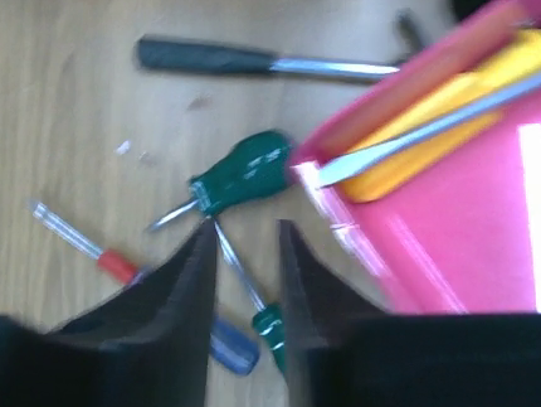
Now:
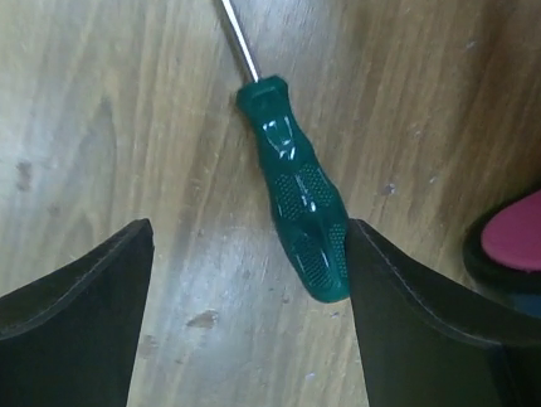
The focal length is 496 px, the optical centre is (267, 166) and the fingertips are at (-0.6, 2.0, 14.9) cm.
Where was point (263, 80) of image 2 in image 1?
[266, 308]
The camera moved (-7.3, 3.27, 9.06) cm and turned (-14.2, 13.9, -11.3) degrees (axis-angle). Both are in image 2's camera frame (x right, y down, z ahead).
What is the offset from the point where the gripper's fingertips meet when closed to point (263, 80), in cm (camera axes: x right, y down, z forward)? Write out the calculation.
In image 1: (266, 308)
Lens distortion: small
With the camera's turn undone = (266, 308) rotated by (14.2, -13.9, 11.3) degrees = (130, 169)
Shift in x = 130 - 263 = -133 px
Pixels from centre = 130 - 267 = -137 px
Depth = (focal length * move right - pixels from centre * move ahead) / shift = (496 * (-7.3) - (-137) * 9.06) / (-133) = (-3620.8 - (-1241.22)) / (-133) = -2379.58 / (-133) = 17.9 cm
Right of the camera = (x - centre x) * depth / focal length = (263 - 267) * 17.9 / 496 = -0.1 cm
Down from the camera = (y - centre y) * depth / focal length = (80 - 166) * 17.9 / 496 = -3.1 cm
Offset = (right, down, depth) - fingertips = (-0.1, -3.1, 17.9) - (-0.6, 2.0, 14.9) = (0.5, -5.1, 3.0) cm
Between the fingers? no
